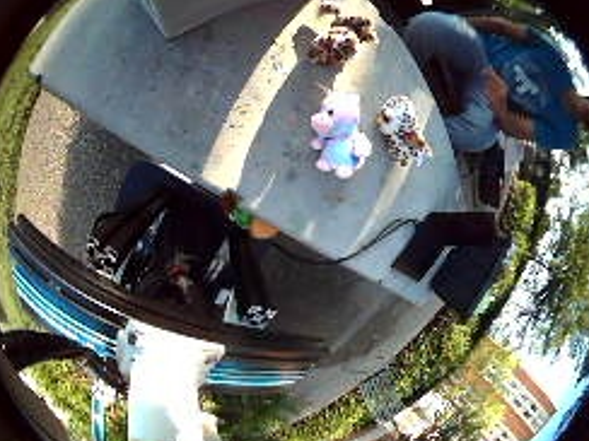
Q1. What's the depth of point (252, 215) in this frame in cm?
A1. 48.3 centimetres

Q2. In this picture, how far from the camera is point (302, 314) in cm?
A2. 132.4 centimetres

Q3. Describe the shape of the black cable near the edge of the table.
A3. It is long, thin and curved.

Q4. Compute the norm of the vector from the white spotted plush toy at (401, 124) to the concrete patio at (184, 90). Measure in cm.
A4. 41.3 centimetres

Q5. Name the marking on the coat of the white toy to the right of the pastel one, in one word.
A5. Spots

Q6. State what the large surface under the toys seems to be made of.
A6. It seems to be made of concrete or stone.

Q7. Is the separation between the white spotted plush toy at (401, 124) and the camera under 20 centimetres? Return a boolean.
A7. false

